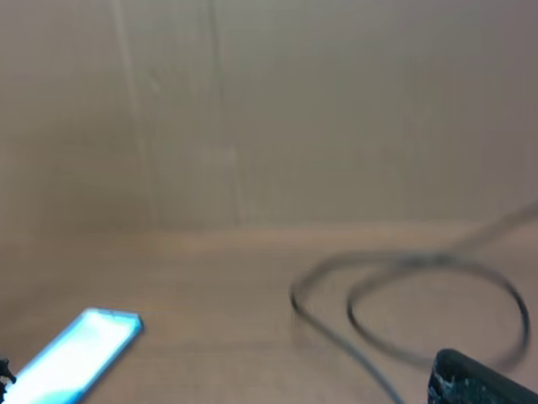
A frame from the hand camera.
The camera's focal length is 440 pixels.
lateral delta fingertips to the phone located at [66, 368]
Left: 144 millimeters.
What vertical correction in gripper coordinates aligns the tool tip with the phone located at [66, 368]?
Down: 231 millimeters.
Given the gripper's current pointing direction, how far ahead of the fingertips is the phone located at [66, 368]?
Approx. 235 millimeters.
